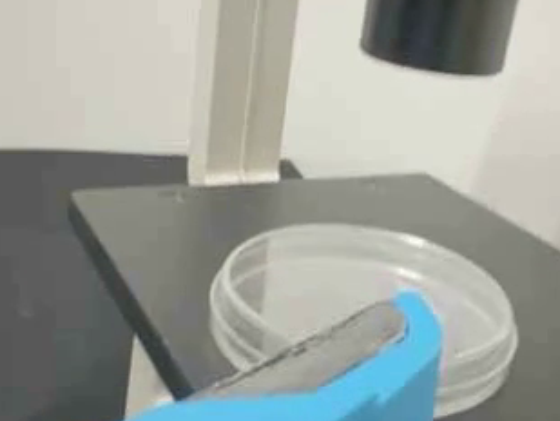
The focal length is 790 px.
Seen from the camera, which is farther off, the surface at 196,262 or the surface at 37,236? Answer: The surface at 37,236
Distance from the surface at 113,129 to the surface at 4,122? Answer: About 11.6 cm
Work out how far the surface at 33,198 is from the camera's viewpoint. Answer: About 82.1 cm
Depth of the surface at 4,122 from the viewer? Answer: About 90.0 cm
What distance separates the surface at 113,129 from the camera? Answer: About 92.0 cm
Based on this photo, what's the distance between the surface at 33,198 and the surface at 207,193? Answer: About 51.3 cm
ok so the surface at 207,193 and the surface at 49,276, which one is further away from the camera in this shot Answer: The surface at 49,276
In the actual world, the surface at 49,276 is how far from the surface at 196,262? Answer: About 43.0 cm
